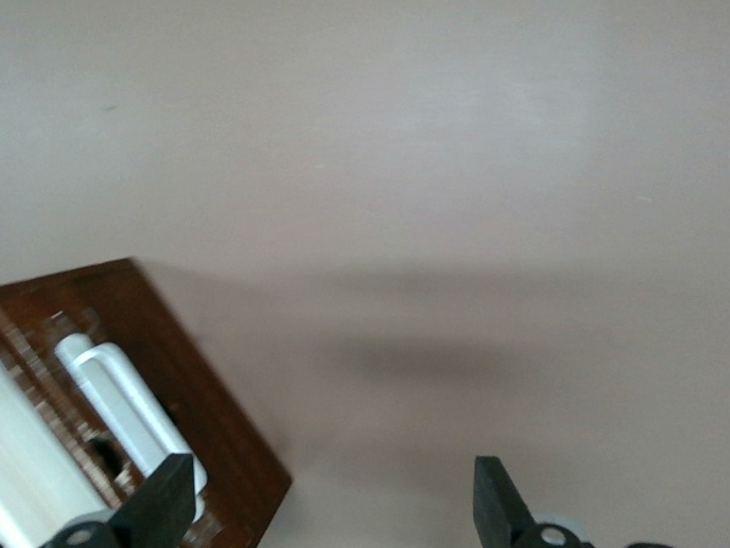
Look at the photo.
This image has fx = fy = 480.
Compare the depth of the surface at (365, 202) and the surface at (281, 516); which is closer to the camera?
surface at (365, 202)
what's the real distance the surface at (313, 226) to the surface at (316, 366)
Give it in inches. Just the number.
6.7
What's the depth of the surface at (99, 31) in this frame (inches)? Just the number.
21.0
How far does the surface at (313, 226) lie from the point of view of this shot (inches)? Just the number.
21.2
